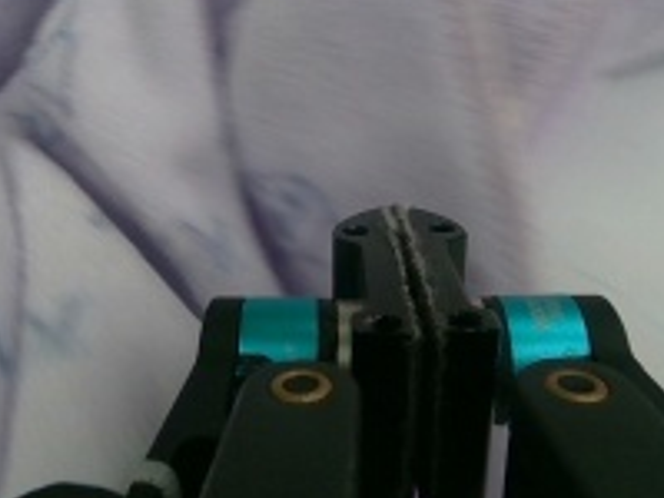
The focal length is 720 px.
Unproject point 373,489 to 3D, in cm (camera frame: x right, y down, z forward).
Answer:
(0.5, 2.8, 8.3)

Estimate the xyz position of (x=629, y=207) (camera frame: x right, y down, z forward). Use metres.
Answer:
(0.063, -0.009, 0.154)

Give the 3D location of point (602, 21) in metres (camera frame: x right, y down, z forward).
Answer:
(0.067, -0.056, 0.179)

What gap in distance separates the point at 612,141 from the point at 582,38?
3.1 cm

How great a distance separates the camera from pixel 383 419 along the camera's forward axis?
8.1 centimetres

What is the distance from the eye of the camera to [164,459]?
0.228ft

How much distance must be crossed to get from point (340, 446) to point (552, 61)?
13.6 centimetres

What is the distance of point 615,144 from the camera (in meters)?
0.162

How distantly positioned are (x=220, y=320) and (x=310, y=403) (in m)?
0.021

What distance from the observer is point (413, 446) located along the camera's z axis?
0.274 feet

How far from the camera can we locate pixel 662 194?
0.510 feet

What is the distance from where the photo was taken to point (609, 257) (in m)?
0.148

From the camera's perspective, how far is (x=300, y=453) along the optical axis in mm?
63

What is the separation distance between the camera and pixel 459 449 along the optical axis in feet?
0.268

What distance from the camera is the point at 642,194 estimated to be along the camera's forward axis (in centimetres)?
15.5
